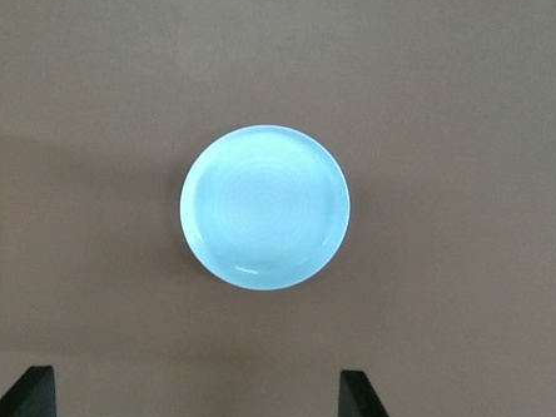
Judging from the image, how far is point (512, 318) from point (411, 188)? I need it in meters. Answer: 0.210 m
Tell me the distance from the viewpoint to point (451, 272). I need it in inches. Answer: 23.1 in
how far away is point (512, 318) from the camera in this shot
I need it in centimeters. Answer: 60.8 cm
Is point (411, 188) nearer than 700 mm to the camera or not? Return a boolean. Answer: True
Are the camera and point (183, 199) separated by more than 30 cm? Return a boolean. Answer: True
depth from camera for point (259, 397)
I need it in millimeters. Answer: 605 mm
